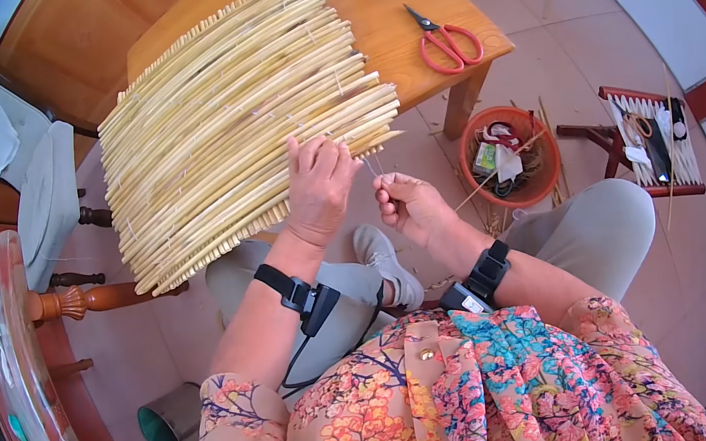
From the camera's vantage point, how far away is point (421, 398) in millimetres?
196

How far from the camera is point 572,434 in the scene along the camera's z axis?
116mm

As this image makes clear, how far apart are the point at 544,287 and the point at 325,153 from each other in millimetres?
283

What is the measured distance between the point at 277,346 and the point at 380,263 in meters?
0.442

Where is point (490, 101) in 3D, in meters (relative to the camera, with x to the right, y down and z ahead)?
(0.405, -0.373, 0.828)

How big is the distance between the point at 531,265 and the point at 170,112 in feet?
1.945

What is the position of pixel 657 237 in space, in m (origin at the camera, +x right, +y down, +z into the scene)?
(0.967, 0.032, 0.630)

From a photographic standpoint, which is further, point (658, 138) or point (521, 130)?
point (521, 130)

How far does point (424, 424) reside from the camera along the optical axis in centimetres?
17.7

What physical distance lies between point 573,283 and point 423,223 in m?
0.196

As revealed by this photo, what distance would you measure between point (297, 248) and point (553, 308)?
0.298 metres

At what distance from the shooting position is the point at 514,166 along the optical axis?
71.1 cm

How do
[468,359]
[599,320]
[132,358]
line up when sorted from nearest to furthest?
[468,359] → [599,320] → [132,358]

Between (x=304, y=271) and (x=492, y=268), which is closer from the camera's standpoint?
(x=492, y=268)

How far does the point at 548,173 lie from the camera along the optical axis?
69.6 cm

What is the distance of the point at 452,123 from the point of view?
2.358 feet

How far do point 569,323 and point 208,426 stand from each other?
38.9 cm

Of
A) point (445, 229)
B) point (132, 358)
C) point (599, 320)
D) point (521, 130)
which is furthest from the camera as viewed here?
point (132, 358)

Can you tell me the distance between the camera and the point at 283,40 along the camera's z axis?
0.419m

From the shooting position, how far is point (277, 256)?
1.169 feet

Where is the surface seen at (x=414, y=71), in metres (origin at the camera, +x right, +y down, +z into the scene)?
(0.078, -0.209, 0.391)

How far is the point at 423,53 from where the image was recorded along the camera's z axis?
38.7cm

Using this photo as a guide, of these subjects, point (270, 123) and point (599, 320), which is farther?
point (270, 123)
